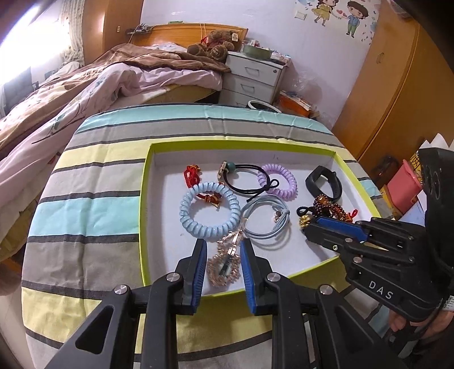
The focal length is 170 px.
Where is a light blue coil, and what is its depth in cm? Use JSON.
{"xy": [197, 230], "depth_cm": 14.4}
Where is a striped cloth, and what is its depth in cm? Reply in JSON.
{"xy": [82, 250], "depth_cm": 11.1}
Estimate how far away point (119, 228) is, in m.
0.14
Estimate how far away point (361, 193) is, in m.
0.20
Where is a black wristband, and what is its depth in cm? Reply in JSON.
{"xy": [320, 171], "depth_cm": 22.1}
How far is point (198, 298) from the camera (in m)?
0.07
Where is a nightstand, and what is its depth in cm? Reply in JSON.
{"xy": [252, 78], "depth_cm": 98.5}
